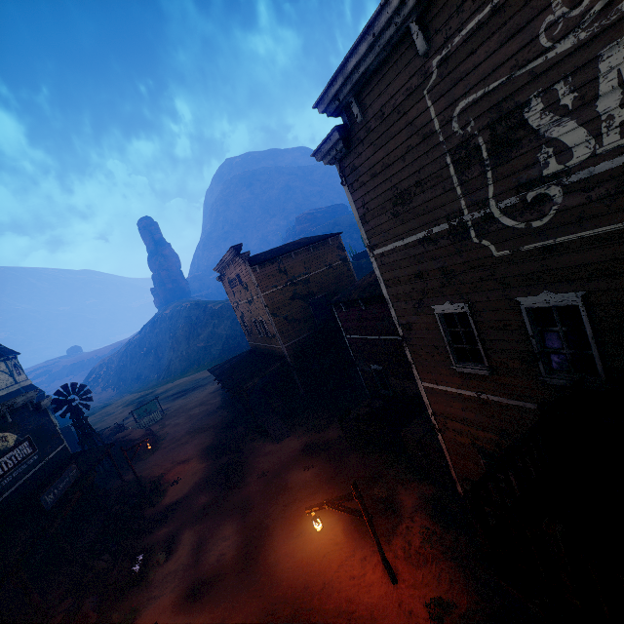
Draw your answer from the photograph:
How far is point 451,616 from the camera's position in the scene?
7.78 m

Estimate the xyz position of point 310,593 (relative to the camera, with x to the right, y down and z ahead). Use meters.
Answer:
(-0.05, 8.79, 9.75)

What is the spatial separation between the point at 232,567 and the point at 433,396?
10.2 metres

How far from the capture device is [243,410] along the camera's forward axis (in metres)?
25.1

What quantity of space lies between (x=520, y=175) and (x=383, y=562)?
1017 cm

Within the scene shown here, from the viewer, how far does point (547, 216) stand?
4.80m

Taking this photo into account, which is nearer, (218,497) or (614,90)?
(614,90)

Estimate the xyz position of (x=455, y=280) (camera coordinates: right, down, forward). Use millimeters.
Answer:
(3059, -674, 6637)

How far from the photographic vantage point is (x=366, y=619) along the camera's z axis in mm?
8461

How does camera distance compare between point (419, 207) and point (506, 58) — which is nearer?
point (506, 58)

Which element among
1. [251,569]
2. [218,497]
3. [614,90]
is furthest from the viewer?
[218,497]

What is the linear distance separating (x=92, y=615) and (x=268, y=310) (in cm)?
1620

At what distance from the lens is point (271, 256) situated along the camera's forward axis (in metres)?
22.4

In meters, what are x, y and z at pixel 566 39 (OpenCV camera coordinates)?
(3.17, -3.39, 3.88)

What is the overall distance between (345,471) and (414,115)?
14188 millimetres

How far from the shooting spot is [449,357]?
25.2 ft

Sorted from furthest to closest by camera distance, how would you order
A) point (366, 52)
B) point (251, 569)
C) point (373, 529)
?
point (251, 569), point (373, 529), point (366, 52)

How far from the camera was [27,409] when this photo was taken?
18125mm

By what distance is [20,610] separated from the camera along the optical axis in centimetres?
1266

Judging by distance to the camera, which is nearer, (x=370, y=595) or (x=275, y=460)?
(x=370, y=595)

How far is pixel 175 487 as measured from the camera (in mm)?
19469

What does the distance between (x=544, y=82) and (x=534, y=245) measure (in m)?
2.25

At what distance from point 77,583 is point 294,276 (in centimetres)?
1954
